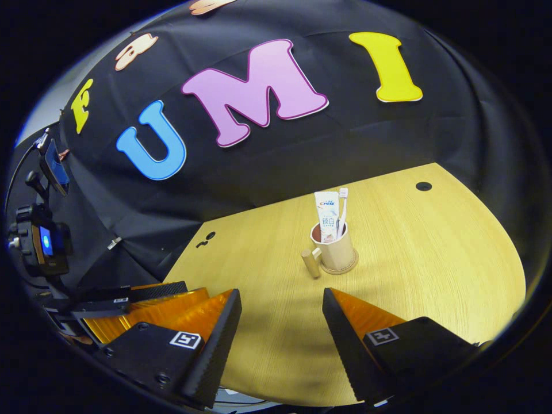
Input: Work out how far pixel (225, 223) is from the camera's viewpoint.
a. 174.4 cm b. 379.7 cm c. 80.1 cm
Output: c.
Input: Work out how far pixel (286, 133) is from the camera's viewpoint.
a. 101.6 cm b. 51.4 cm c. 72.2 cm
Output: b.
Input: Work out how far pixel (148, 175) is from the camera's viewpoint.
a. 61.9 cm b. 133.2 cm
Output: a.
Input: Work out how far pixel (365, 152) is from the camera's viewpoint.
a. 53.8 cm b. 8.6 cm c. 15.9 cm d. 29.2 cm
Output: a.
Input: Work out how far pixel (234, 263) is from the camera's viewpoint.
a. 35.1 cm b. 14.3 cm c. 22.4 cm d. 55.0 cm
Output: d.
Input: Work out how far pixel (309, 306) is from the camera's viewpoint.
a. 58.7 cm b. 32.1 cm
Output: b.
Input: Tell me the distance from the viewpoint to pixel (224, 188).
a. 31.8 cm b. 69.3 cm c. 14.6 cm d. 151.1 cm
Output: b.
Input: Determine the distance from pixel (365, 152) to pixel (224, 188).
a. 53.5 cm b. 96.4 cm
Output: a.
